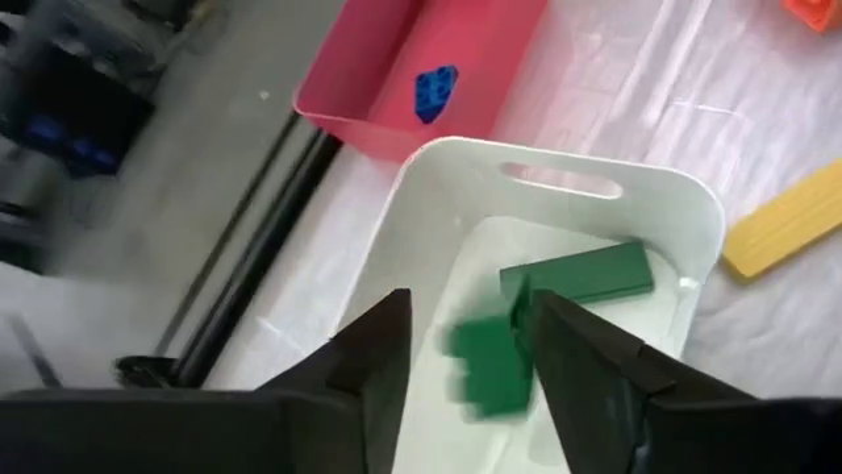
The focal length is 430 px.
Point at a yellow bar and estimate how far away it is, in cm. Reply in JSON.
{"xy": [790, 224], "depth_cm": 19.2}
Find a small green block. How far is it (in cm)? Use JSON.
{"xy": [488, 368], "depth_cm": 20.2}
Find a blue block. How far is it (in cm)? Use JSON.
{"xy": [437, 92], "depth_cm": 30.3}
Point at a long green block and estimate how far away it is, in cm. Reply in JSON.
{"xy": [579, 273], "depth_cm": 22.3}
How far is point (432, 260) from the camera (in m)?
0.25
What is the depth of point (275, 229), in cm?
34.4
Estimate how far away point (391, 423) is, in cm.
7.9
